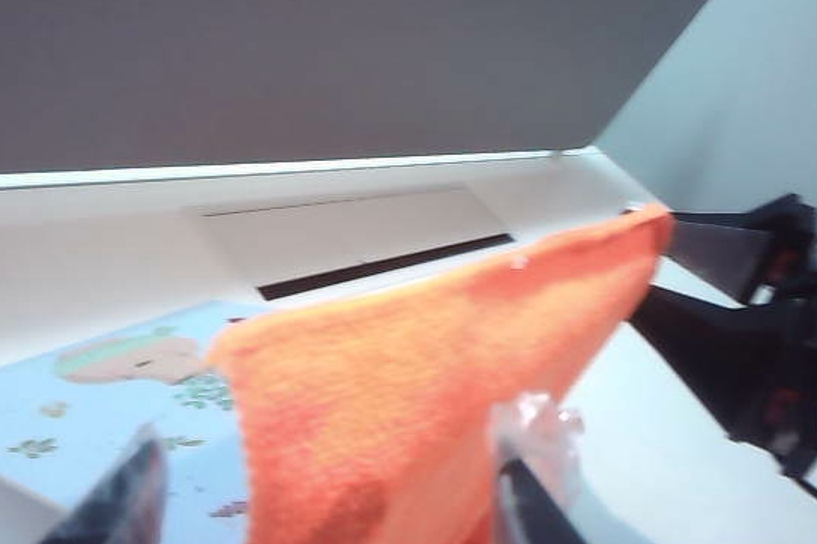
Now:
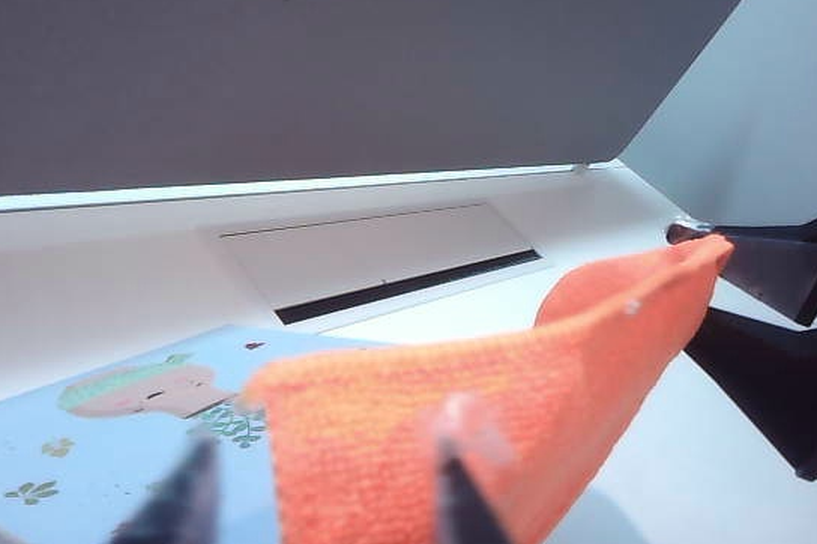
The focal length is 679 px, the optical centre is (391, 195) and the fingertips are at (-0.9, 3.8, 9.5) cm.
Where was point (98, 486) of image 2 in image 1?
[93, 442]
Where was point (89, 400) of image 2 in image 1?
[81, 368]
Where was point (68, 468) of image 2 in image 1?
[65, 427]
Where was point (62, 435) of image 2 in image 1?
[58, 398]
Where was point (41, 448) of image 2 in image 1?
[39, 410]
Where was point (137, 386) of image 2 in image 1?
[126, 356]
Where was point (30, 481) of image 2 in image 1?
[31, 438]
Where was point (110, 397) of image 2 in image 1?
[101, 365]
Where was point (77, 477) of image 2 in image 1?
[74, 435]
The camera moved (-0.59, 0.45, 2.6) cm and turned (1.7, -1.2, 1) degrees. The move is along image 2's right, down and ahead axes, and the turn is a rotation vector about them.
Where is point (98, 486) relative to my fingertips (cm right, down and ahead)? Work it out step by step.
In image 1: (93, 442)
Lens distortion: small
Corrected for the turn = (93, 442) rotated by (-1.7, 1.2, -1) degrees = (111, 468)
Disparity in y = 468 - 486 = -18 px
Pixels from centre = 468 - 195 = 273 px
Depth = (focal length * move down - pixels from centre * move ahead) / disparity = (679 * 0.45 - 273 * 2.6) / (-18) = (305.55 - 709.8) / (-18) = -404.25 / (-18) = 22.5 cm
Right of the camera = (x - centre x) * depth / focal length = (98 - 391) * 22.5 / 679 = -9.7 cm
Down from the camera = (y - centre y) * depth / focal length = (486 - 195) * 22.5 / 679 = 9.6 cm
Offset = (right, down, depth) - fingertips = (-9.7, 9.6, 22.5) - (-0.9, 3.8, 9.5) = (-8.8, 5.8, 13.0) cm
Between the fingers? no
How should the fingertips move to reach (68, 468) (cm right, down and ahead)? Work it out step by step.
In image 1: (65, 427)
Lens distortion: small, but the parallax is too slight for a reliable depth
Depth ≈ 24.6 cm
Right of the camera = (x - centre x) * depth / focal length = (68 - 391) * 24.6 / 679 = -11.7 cm
Down from the camera = (y - centre y) * depth / focal length = (468 - 195) * 24.6 / 679 = 9.9 cm
Offset = (right, down, depth) - fingertips = (-11.7, 9.9, 24.6) - (-0.9, 3.8, 9.5) = (-10.8, 6.1, 15.1) cm
Between the fingers? no
